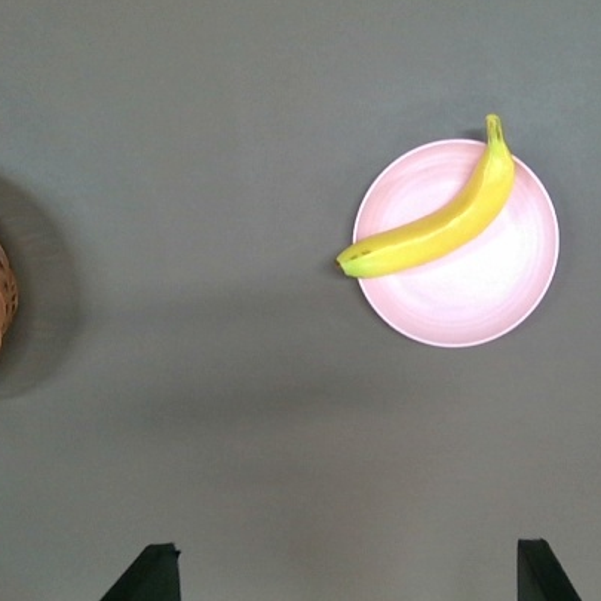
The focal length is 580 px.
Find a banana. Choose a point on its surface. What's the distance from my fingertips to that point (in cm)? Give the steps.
Where the fingertips would meet: at (348, 551), depth ≈ 16.4 cm
Banana: at (434, 221), depth ≈ 53.2 cm
Ahead = object depth - fingertip depth = 53.2 - 16.4 = 36.8 cm
Right of the fingertips ≈ 5.5 cm
Down from the fingertips ≈ -17.1 cm
Total distance = sqrt(ahead^2 + right^2 + down^2) = sqrt(36.8^2 + 5.5^2 + (-17.1)^2) = 40.9 cm
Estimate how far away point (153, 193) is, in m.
0.567
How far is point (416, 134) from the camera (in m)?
0.551
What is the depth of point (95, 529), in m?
0.657
